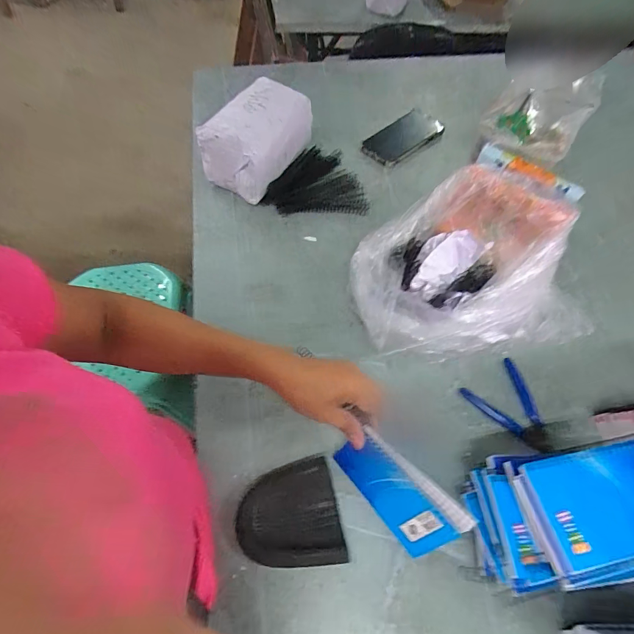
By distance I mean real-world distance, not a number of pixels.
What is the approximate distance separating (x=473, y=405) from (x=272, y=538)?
28.5 centimetres

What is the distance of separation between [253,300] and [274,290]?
0.033m

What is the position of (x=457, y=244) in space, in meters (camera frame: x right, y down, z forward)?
(0.182, -0.094, 0.477)

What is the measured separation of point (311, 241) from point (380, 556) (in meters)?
0.435

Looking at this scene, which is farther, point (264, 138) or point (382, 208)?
point (382, 208)

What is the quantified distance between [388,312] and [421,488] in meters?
0.200

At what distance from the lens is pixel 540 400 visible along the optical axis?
0.477 meters

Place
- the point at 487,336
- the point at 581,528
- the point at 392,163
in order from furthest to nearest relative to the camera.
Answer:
the point at 392,163 → the point at 487,336 → the point at 581,528

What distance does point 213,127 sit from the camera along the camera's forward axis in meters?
0.569

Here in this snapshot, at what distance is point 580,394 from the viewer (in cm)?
47.9

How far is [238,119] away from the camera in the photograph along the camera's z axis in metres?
0.577

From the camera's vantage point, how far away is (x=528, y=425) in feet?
1.508

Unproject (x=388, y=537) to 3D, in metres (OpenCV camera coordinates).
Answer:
(0.076, 0.234, 0.391)

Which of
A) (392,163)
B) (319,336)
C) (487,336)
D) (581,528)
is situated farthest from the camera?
(392,163)

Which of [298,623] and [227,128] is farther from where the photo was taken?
[227,128]

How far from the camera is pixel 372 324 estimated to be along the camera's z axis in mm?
438

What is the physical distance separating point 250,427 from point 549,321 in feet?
1.392

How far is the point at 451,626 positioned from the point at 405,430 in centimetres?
18.9

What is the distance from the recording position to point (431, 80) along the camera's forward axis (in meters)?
0.929

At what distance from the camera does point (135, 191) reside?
0.679 metres

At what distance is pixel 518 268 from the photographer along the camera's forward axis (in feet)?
1.534

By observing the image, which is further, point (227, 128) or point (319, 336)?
point (227, 128)

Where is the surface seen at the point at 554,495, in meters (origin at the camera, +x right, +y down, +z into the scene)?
(0.203, 0.152, 0.314)
